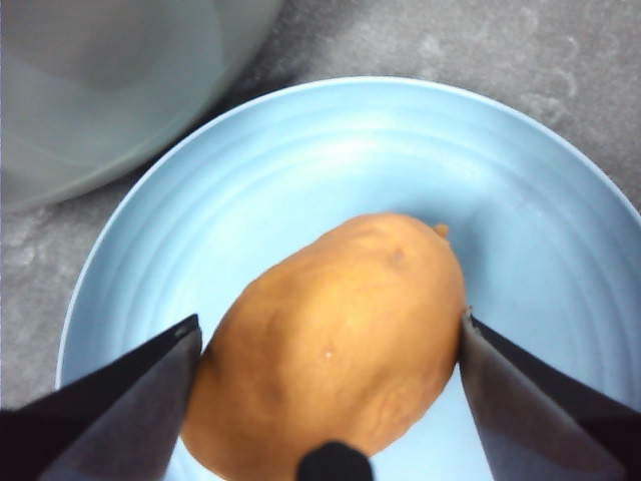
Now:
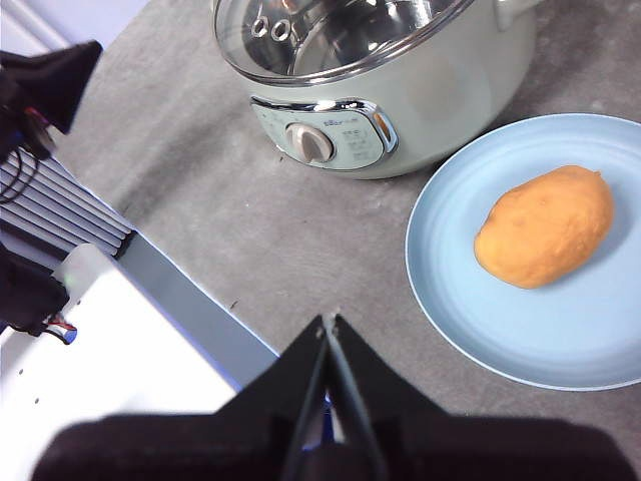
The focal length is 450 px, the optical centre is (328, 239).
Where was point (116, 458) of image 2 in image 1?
on the gripper
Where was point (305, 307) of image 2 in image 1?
out of view
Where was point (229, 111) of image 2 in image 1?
out of view
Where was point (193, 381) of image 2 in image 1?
out of view
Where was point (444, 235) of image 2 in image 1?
hidden
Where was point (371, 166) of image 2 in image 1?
out of view
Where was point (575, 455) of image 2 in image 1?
on the gripper
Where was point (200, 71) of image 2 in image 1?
out of view
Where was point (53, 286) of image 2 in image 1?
out of view
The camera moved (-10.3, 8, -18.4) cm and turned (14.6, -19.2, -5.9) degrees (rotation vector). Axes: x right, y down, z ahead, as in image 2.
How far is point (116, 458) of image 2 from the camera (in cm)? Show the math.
In image 1: it moves with the camera, so can't triangulate
Depth by eye ≈ 5.2 cm
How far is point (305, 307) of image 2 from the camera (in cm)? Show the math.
In image 1: out of view, so can't triangulate
Depth by eye ≈ 38.2 cm
